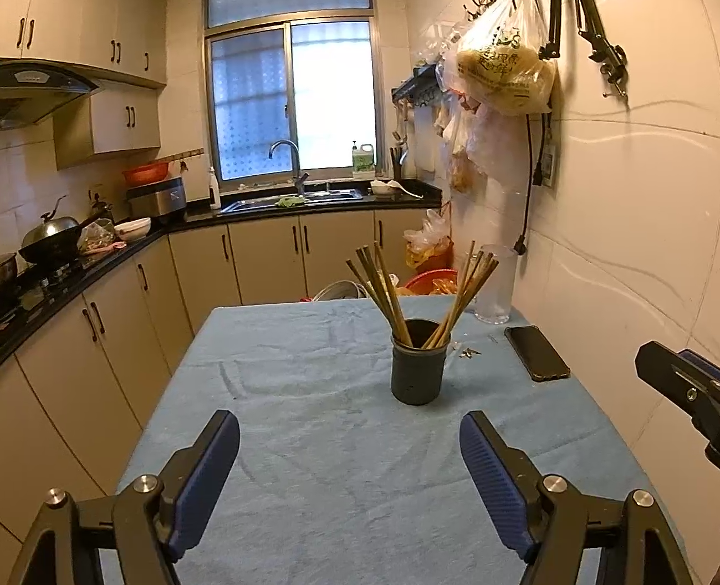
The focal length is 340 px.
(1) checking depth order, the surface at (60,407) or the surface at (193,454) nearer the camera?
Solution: surface at (193,454)
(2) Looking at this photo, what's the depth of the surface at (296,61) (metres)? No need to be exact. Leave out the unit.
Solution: 1.86
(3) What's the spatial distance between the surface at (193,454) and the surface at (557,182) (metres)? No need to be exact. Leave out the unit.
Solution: 0.85
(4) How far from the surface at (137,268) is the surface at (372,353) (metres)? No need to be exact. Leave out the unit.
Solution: 1.25
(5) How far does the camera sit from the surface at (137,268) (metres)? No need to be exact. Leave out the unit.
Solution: 1.29
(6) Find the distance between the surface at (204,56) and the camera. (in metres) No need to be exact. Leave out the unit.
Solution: 1.69
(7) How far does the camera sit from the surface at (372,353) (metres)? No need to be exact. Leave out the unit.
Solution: 0.59
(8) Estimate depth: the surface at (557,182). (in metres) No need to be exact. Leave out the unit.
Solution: 0.68
